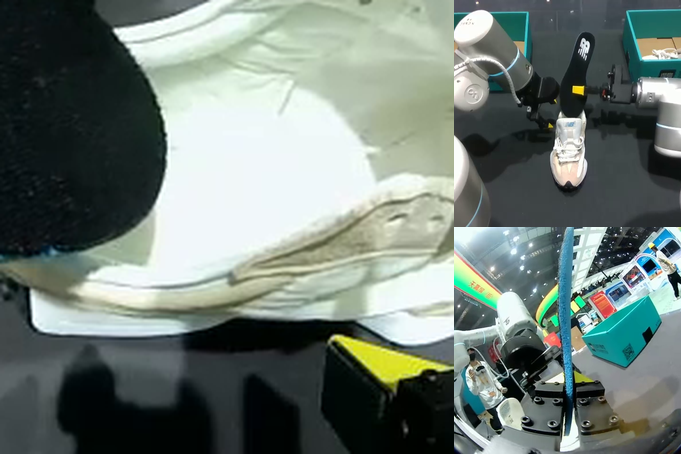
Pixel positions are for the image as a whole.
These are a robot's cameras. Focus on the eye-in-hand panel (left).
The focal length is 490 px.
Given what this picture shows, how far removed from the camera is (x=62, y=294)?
0.409ft

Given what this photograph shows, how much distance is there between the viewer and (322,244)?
0.347ft

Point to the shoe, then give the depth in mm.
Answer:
(418, 149), 187 mm

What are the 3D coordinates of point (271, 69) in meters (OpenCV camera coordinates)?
(0.016, -0.054, 0.162)

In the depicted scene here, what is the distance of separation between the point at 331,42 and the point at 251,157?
56 millimetres

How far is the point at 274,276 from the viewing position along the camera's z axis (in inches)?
4.51

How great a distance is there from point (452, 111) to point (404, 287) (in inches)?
2.84

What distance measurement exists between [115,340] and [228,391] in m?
0.051

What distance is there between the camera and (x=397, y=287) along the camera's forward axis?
151 mm

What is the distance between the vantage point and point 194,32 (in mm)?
138

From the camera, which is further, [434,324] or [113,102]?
[434,324]

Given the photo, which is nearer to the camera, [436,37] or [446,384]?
[446,384]

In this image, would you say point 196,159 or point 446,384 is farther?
point 196,159

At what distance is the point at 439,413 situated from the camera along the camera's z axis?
69mm

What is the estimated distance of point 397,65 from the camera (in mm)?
164

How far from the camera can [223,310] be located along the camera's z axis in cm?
12.6

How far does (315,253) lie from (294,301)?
2.3 centimetres

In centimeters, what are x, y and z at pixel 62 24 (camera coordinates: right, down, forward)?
(-3.8, -4.8, 10.3)
